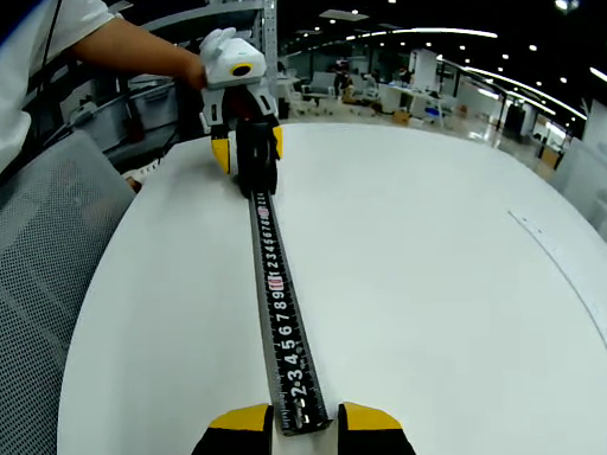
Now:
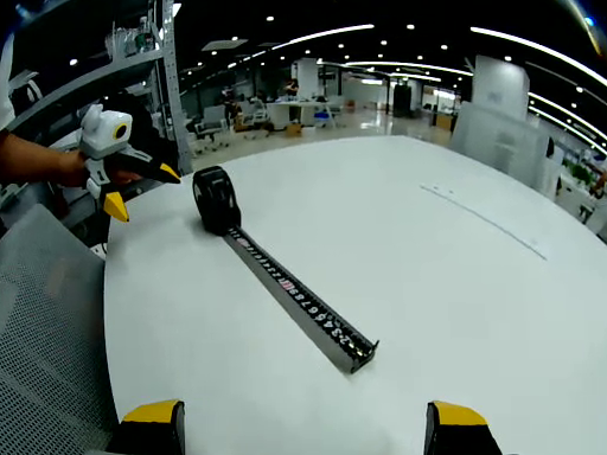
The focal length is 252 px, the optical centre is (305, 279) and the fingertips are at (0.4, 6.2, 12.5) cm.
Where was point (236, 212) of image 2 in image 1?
[271, 176]
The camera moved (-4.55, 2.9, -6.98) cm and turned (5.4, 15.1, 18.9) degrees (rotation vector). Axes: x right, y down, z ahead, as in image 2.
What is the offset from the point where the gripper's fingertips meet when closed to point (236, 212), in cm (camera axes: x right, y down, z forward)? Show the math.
Same point in image 1: (271, 176)
Lens distortion: small
Without the rotation = (271, 176) rotated by (-5.4, -15.1, -18.9) degrees = (172, 223)
Disparity in x = 172 - 236 = -64 px
Pixels from centre = 172 - 305 = -133 px
Depth = (focal length × move right - pixels from centre × move ahead) / disparity = (252 × (-4.55) - (-133) × (-6.98)) / (-64) = (-1146.6 - 928.34) / (-64) = -2074.94 / (-64) = 32.4 cm
Right of the camera ≈ -9.4 cm
Down from the camera ≈ -9.1 cm
Offset = (right, down, depth) - fingertips = (-9.4, -9.1, 32.4) - (0.4, 6.2, 12.5) = (-9.8, -15.3, 19.9) cm
If I closed now, would that point be between the fingertips? no
